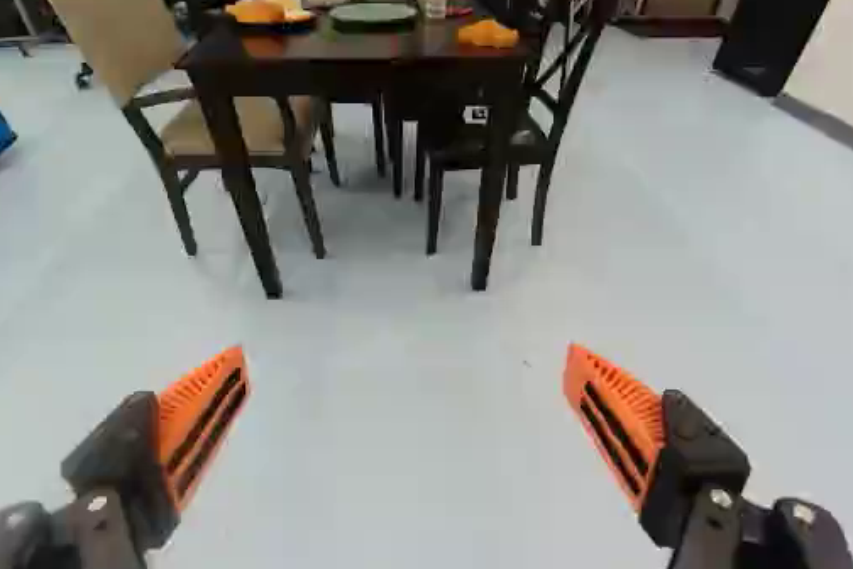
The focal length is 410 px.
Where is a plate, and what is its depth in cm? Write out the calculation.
Location: (363, 14)
Endpoints: (330, 16), (415, 16)
Span in the image = 415 - 330 = 85 px
True span ≈ 22.8 cm
Distance from the camera = focal length * true span / span in the image = 410 * 22.8 / 85 = 110.0 cm
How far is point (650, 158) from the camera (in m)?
2.04
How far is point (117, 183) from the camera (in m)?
1.84
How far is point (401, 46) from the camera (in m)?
0.93
